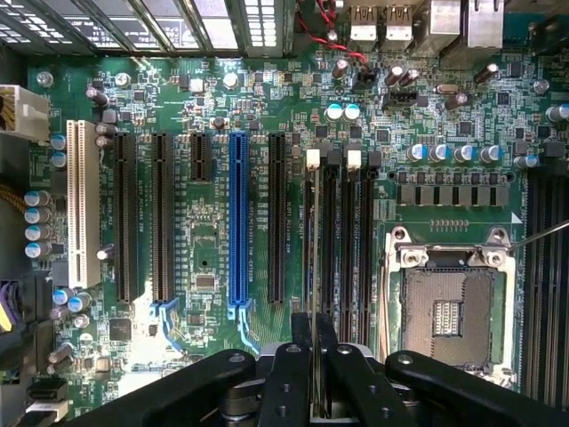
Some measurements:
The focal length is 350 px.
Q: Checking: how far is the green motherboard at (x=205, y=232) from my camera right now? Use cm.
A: 19.2 centimeters.
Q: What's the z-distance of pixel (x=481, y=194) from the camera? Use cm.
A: 18.7 centimeters.
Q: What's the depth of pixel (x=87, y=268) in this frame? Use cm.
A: 17.8 centimeters.
